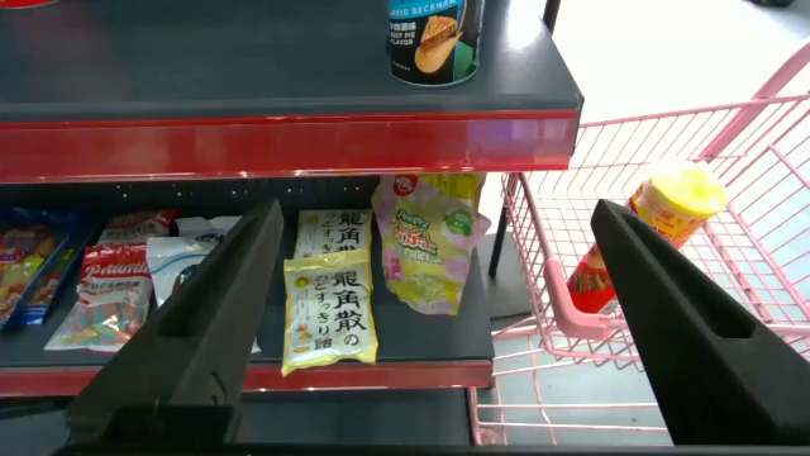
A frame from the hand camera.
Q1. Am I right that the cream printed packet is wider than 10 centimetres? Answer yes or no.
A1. yes

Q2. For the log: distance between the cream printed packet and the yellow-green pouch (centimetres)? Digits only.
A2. 18

